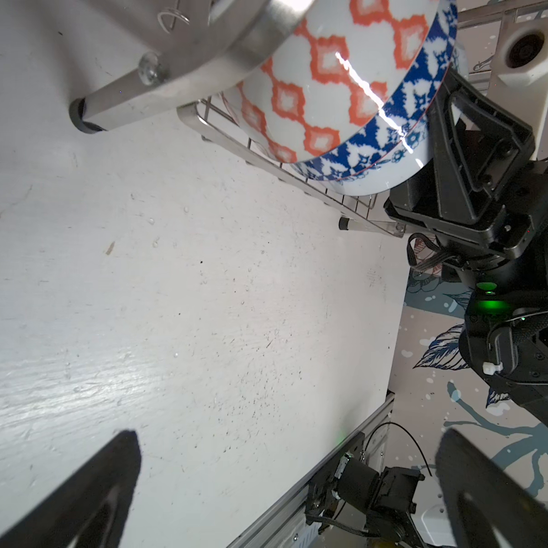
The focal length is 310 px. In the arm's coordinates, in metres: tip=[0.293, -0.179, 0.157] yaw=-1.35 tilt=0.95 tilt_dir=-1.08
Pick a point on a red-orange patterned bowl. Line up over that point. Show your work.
Red-orange patterned bowl: pixel (324, 80)
Going straight down, the gripper lands at: (78, 323)
Gap right in the picture ≈ 0.048 m
Gap up in the picture ≈ 0.107 m
Picture right, in the arm's axes = (cos(yaw), sin(yaw)) = (cos(-1.35), sin(-1.35)) = (0.219, -0.976)
Picture up, in the arm's axes = (-sin(yaw), cos(yaw)) = (0.976, 0.219)
Move = gap right · picture right + gap up · picture up = 0.048 · (0.219, -0.976) + 0.107 · (0.976, 0.219) = (0.115, -0.023) m
New position = tip + move = (0.293, -0.179) + (0.115, -0.023) = (0.408, -0.202) m
Distance to move = √(0.115² + (-0.023)²) = 0.117 m
Lined up already (within 0.02 m)? 0.117 ≥ 0.02, so no
